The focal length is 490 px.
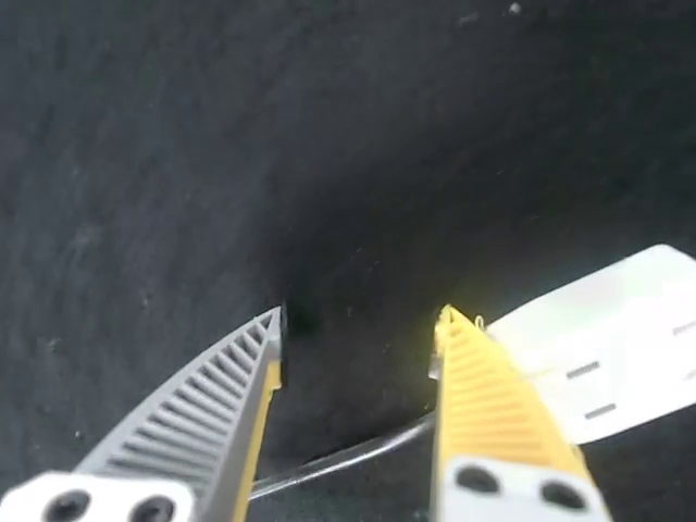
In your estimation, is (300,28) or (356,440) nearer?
(300,28)

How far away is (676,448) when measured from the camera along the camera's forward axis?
134 mm

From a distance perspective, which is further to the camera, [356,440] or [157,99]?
[356,440]

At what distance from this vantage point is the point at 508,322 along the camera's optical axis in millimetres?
117

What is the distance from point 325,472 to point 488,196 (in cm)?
8.6

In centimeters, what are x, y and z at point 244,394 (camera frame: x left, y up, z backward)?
(1.7, -2.7, -9.4)

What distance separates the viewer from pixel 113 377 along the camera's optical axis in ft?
0.419

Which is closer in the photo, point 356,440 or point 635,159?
point 635,159

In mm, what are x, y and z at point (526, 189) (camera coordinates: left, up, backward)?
(-42, 14, -110)

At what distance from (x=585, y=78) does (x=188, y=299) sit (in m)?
0.100

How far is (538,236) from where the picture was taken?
0.372ft

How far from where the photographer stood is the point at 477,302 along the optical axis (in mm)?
119

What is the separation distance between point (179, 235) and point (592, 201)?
0.093m

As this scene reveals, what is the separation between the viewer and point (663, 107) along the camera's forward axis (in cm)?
10.3

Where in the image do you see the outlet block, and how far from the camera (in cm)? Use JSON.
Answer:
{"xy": [609, 346], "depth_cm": 9.8}

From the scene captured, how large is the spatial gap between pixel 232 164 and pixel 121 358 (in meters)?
0.059

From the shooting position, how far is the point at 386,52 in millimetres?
100

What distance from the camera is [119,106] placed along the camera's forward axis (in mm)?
104
